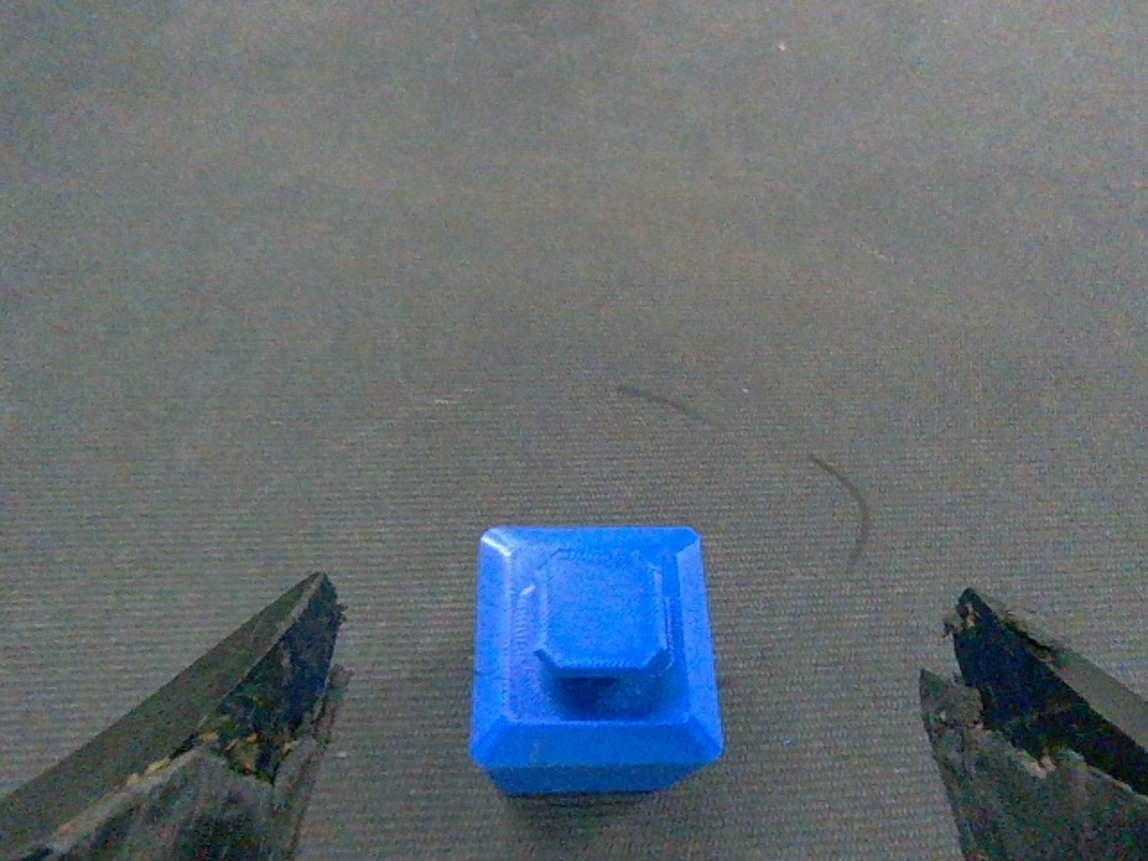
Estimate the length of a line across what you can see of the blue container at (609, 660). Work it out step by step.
Physical size ≈ 4.4 cm
Opposite edges: (476, 660), (713, 660)
Apparent size = 713 − 476 = 237 px
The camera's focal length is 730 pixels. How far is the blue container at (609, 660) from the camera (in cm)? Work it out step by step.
Depth = focal length × physical size / apparent size = 730 × 4.4 / 237 = 13.6 cm
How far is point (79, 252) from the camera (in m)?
0.29
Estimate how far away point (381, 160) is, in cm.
33.2
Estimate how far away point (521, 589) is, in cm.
13.5
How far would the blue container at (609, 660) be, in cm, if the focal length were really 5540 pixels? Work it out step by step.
Depth = focal length × physical size / apparent size = 5540 × 4.4 / 237 = 102.9 cm
